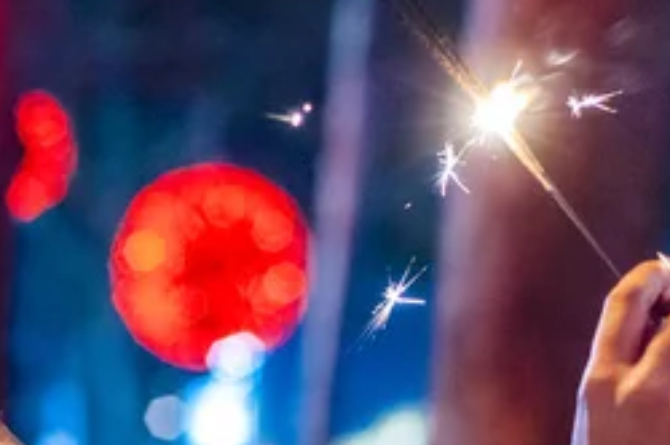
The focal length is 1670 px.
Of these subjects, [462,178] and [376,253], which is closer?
[462,178]

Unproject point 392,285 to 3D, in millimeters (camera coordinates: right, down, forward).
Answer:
(84, 92, 2443)

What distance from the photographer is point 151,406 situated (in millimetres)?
34125

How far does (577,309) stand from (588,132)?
424mm

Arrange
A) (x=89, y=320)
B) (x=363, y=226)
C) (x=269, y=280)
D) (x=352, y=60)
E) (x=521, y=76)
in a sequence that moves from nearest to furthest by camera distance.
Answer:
(x=521, y=76) < (x=269, y=280) < (x=352, y=60) < (x=363, y=226) < (x=89, y=320)

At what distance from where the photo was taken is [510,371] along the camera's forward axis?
333 cm

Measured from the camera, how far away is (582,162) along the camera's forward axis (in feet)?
10.0

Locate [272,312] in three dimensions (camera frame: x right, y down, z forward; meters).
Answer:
(-0.34, 0.49, 9.15)

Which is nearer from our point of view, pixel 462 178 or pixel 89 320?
pixel 462 178

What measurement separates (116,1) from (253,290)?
574 cm

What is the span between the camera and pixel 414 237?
13.3 metres

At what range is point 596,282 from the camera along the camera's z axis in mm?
3295

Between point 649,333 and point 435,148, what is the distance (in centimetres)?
111

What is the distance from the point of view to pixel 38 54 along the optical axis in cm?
1159

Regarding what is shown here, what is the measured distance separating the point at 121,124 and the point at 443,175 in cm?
1828

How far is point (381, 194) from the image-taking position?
16.1 metres

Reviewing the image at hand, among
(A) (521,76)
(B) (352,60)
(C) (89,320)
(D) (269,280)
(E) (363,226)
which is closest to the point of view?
(A) (521,76)

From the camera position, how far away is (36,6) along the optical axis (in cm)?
797

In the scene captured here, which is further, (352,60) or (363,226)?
(363,226)

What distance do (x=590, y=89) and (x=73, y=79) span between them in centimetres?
899

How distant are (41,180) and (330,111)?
598 centimetres

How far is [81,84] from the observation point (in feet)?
39.7

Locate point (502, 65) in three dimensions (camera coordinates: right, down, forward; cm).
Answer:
(34, -31, 338)
